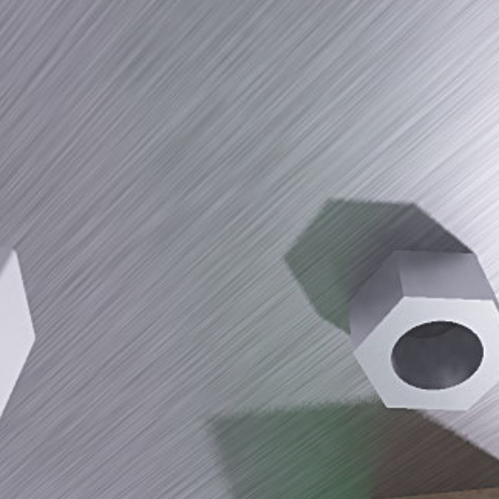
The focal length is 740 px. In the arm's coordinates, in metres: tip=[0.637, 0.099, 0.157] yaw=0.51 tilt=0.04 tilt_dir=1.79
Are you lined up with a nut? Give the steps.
Nut: at (437, 359)
Going straight down, the gripper lands at: (295, 94)
Offset right in the picture ≈ 0.041 m
Offset up in the picture ≈ -0.077 m
Picture right, in the arm's axes = (cos(yaw), sin(yaw)) = (cos(0.51), sin(0.51)) = (0.873, 0.488)
Picture up, in the arm's axes = (-sin(yaw), cos(yaw)) = (-0.488, 0.873)
Move = offset right * picture right + offset up * picture up = 0.041 * (0.873, 0.488) + (-0.077) * (-0.488, 0.873) = (0.073, -0.047) m
Target = tip + move = (0.637, 0.099) + (0.073, -0.047) = (0.710, 0.052) m
Length of the move = sqrt(0.073^2 + (-0.047)^2) = 0.087 m
Lined up (within 0.02 m)? 0.087 >= 0.02, so no
